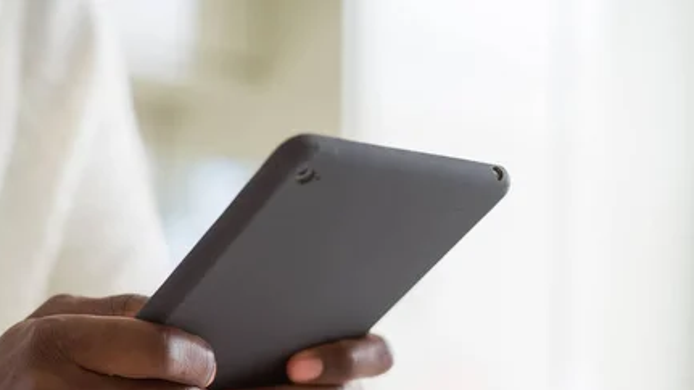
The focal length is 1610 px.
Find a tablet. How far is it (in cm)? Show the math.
Location: (319, 252)
Opposite edges: (145, 319), (493, 165)
Span in the image = √((493 - 145)² + (319 - 165)²) = 381 px
Physical span ≈ 15.5 cm
Depth = focal length · physical span / span in the image = 1610 · 15.5 / 381 = 65.5 cm
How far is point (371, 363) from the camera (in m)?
0.769
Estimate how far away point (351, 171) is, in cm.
60.7
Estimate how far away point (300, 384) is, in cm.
76.1
